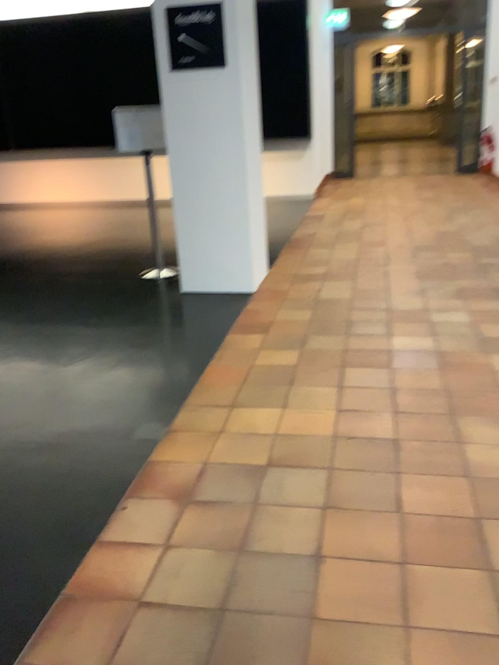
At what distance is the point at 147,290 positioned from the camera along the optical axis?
479cm

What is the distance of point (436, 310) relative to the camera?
12.8 ft

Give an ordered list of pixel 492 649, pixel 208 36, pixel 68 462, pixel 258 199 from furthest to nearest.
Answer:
pixel 258 199
pixel 208 36
pixel 68 462
pixel 492 649

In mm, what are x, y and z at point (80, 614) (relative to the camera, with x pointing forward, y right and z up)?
(1742, -471, -785)

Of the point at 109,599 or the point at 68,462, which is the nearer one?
the point at 109,599

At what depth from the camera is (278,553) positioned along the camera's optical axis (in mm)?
1918

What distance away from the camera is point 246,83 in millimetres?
4233

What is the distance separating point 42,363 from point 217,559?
2.01 metres

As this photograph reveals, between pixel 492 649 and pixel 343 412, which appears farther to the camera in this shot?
pixel 343 412

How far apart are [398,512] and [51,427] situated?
1573 millimetres

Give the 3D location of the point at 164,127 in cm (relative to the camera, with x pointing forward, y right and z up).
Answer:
(443, -60, 147)

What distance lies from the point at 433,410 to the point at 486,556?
93 cm

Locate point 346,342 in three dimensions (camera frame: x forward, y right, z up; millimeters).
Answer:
(3512, 547, -59)

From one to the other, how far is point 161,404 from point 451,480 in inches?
53.9

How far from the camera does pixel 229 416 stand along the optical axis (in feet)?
9.18

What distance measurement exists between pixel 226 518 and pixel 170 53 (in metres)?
3.36

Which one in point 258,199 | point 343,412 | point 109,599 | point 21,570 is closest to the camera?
point 109,599

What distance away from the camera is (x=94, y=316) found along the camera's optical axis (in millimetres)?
4263

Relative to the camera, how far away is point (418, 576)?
178 centimetres

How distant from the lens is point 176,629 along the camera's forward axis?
5.48 ft

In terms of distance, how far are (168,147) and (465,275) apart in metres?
2.38

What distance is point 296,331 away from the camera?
3747 millimetres

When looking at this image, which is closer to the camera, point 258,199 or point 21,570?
point 21,570
